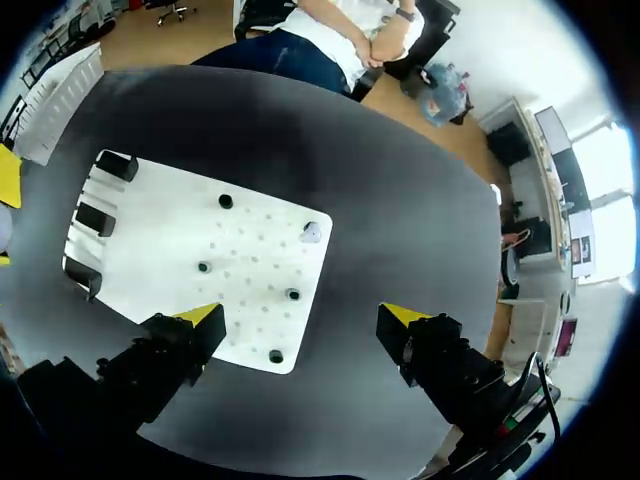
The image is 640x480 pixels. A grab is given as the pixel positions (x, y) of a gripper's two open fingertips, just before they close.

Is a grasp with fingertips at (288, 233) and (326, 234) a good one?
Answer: Yes

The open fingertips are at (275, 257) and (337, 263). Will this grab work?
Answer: No

